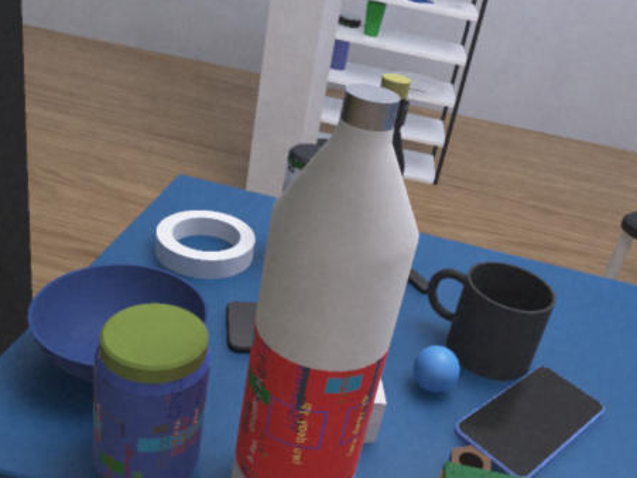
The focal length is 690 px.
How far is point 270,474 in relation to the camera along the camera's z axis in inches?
17.95

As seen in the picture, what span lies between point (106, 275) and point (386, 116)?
38.1 centimetres

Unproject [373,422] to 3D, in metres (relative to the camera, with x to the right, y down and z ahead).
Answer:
(0.045, 0.149, 0.565)

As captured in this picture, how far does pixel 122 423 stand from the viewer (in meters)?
0.462

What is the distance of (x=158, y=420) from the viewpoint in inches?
18.15

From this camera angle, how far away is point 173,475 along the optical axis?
1.625ft

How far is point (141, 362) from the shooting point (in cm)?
44.3

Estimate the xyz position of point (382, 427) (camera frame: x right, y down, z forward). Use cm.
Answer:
(5.5, 16.2, 59.3)

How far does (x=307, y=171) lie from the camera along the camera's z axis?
15.21 inches

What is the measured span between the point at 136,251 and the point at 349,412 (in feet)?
1.355

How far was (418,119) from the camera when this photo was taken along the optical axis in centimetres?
271.3

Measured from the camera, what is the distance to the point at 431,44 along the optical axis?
251.7 cm

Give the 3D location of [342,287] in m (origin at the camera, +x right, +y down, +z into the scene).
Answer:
(0.013, 0.027, 0.379)

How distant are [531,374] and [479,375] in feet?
0.174

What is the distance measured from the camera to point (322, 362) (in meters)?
0.405

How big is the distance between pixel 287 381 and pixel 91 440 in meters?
0.204

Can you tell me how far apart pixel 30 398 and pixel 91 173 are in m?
1.754

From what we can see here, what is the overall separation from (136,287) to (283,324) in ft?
0.971
